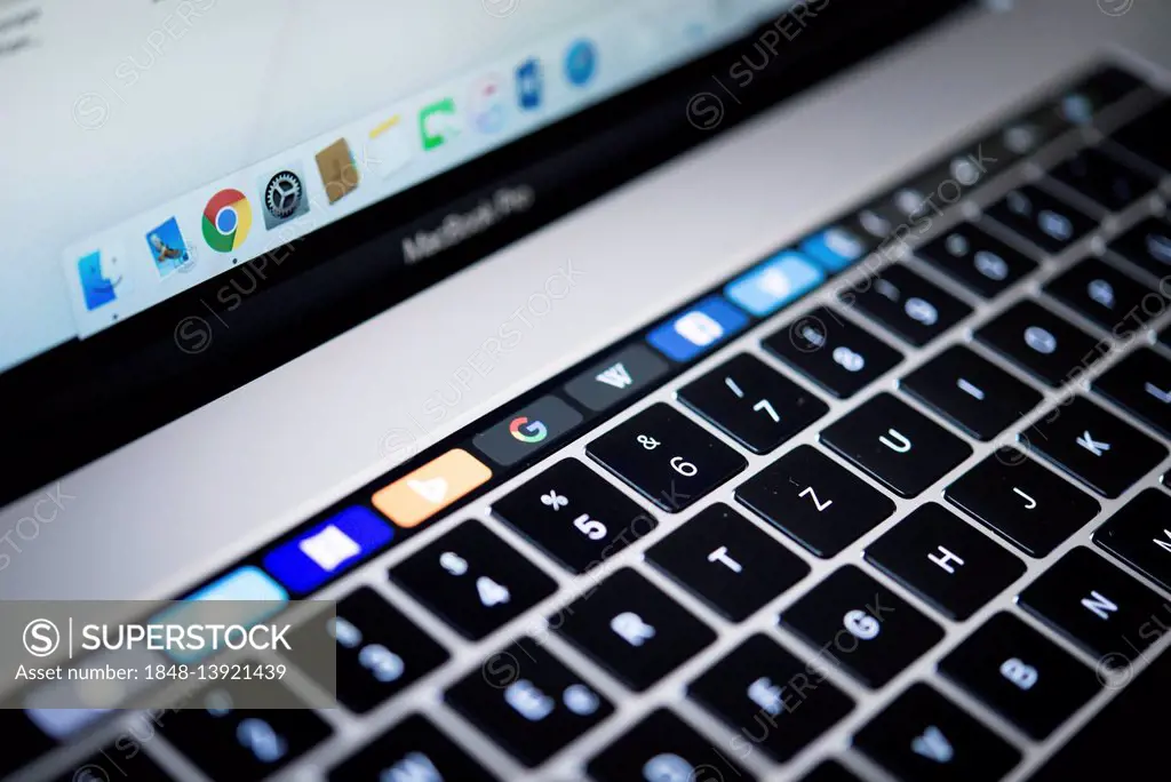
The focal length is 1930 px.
the black key at column 474, row 580 depth from viewpoint (inches): 10
